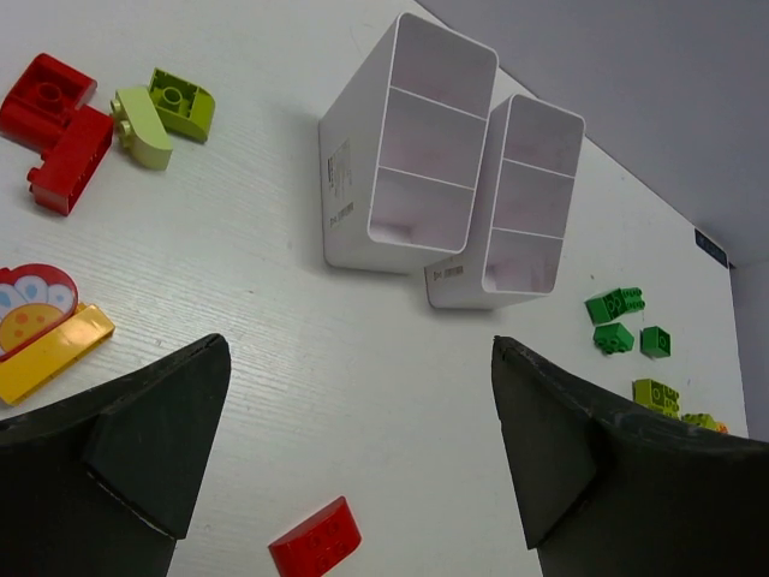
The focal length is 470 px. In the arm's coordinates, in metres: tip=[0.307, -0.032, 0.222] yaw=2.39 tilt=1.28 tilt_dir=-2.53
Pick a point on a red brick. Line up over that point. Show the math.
Red brick: at (315, 537)
Going straight down, the gripper lands at: (195, 403)
Gap right in the image ≈ 0.085 m
Gap up in the image ≈ -0.087 m
Image right, in the arm's axes = (cos(yaw), sin(yaw)) = (cos(2.39), sin(2.39)) = (-0.731, 0.683)
Image up, in the arm's axes = (-sin(yaw), cos(yaw)) = (-0.683, -0.731)
Move = gap right × image right + gap up × image up = 0.085 × (-0.731, 0.683) + (-0.087) × (-0.683, -0.731) = (-0.003, 0.122) m
Goal = tip + move = (0.307, -0.032) + (-0.003, 0.122) = (0.304, 0.090) m
Length of the move = √((-0.003)² + 0.122²) = 0.122 m
Lined up before moving (within 0.02 m)? 0.122 ≥ 0.02, so no
